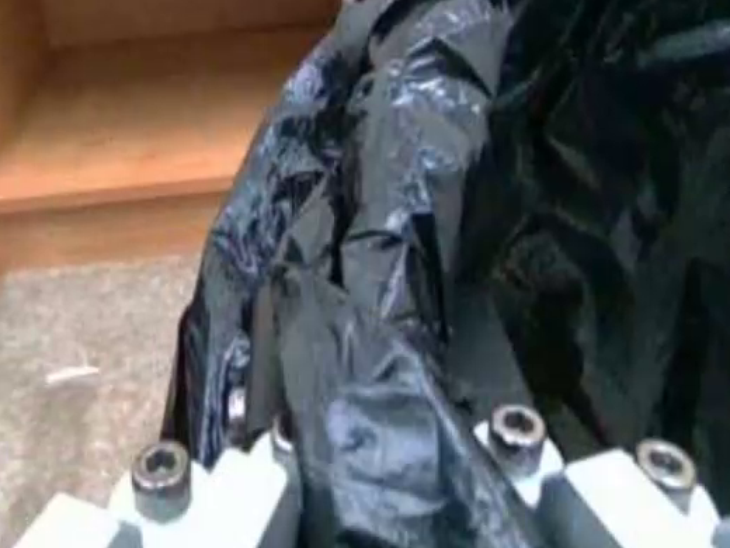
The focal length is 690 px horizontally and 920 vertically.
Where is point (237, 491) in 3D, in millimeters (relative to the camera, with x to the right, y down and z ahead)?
(-17, 21, 87)

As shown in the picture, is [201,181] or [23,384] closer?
[23,384]

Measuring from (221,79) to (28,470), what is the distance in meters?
0.42

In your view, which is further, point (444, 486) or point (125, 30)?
point (125, 30)

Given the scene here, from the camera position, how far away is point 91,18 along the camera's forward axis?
0.86 meters

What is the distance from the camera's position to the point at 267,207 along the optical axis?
0.14 metres

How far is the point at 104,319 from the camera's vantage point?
2.074 feet

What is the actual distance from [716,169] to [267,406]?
0.15 meters

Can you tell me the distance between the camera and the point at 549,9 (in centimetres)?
15.0

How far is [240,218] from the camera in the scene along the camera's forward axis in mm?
146

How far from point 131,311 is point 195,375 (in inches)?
21.40

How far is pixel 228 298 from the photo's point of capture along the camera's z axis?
0.14 m

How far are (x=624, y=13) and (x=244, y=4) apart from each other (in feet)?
2.58

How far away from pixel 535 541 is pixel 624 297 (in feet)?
0.44

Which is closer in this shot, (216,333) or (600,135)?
(216,333)

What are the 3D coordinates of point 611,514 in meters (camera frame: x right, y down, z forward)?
(0.029, 0.021, 0.084)

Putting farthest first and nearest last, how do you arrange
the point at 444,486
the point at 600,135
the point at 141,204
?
the point at 141,204 > the point at 600,135 > the point at 444,486

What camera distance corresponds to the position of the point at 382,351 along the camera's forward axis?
0.312 feet

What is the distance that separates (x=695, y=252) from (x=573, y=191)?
0.140 ft

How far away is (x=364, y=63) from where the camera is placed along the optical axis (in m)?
0.13

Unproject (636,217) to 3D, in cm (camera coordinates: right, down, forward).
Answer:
(7.5, -1.2, 20.0)

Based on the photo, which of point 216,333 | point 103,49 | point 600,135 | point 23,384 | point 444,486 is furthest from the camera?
point 103,49

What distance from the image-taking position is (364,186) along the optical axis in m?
0.11
